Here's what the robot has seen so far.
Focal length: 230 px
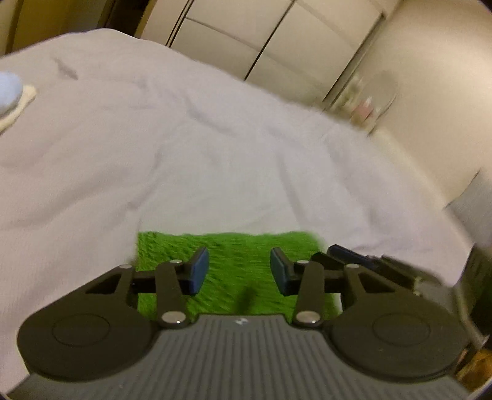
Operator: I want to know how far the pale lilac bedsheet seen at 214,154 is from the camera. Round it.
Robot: about 42 cm
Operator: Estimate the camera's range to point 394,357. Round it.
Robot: about 4 cm
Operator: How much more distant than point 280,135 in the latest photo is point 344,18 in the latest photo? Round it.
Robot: about 96 cm
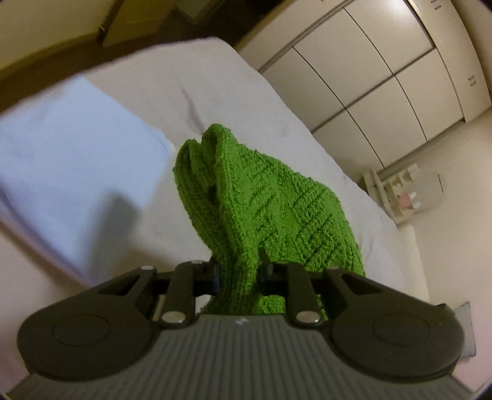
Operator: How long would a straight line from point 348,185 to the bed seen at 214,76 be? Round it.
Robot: about 91 cm
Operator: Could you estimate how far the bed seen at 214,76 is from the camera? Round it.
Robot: about 62 cm
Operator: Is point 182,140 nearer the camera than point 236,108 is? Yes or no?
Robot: yes
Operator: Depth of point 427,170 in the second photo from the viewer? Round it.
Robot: about 186 cm
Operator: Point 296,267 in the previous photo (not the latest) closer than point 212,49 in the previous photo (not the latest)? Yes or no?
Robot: yes
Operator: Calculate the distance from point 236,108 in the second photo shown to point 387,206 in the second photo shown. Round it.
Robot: about 195 cm
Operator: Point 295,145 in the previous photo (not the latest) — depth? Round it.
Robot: about 68 cm
